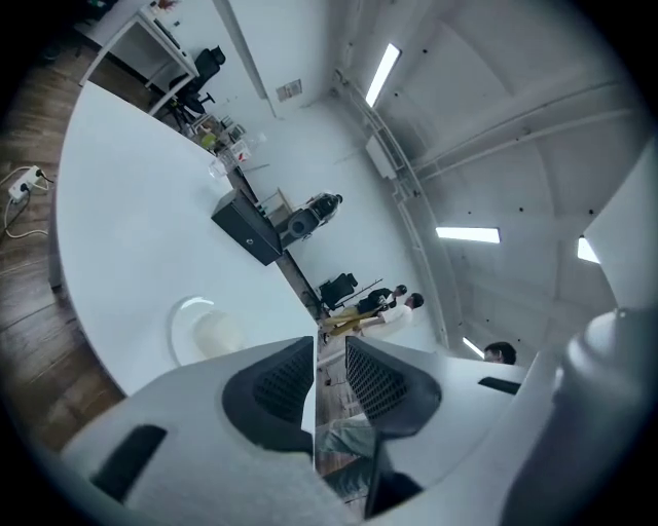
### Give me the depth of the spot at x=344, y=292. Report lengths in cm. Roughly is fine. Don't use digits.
Three hundred twelve centimetres.

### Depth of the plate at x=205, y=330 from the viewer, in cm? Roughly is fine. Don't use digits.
Eighteen centimetres.

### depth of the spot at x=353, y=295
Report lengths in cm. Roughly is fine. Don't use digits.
Three hundred thirty-seven centimetres.

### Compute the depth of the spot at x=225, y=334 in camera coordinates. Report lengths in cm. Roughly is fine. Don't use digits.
Twenty-one centimetres.

